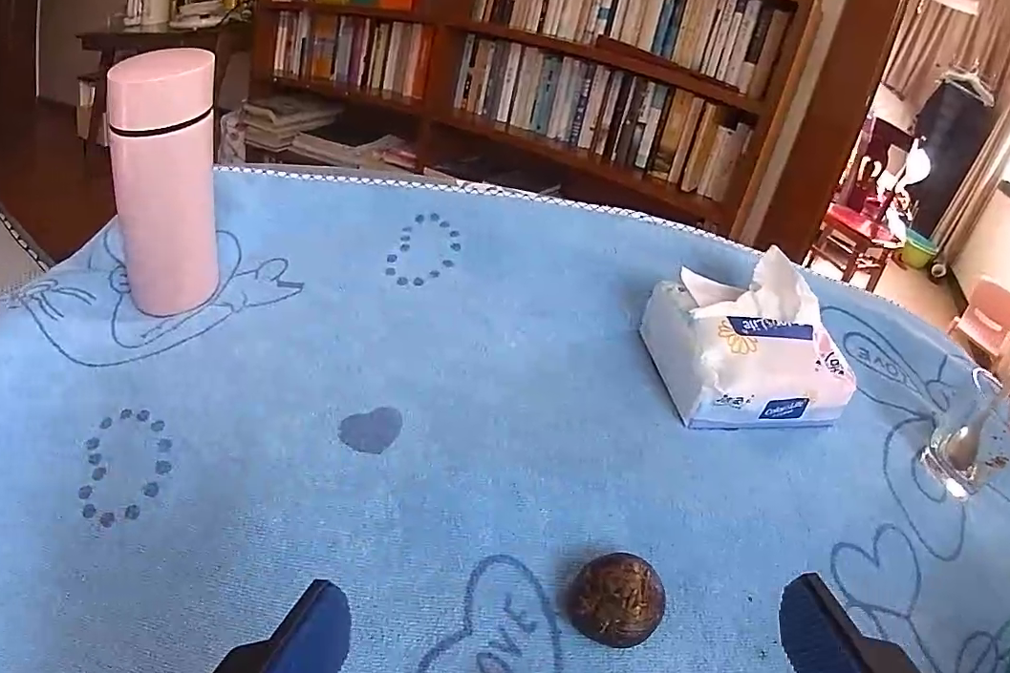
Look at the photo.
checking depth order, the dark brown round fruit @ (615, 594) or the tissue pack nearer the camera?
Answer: dark brown round fruit
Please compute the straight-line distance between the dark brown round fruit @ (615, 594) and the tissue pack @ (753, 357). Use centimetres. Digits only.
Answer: 17
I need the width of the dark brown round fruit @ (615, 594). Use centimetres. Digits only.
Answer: 4
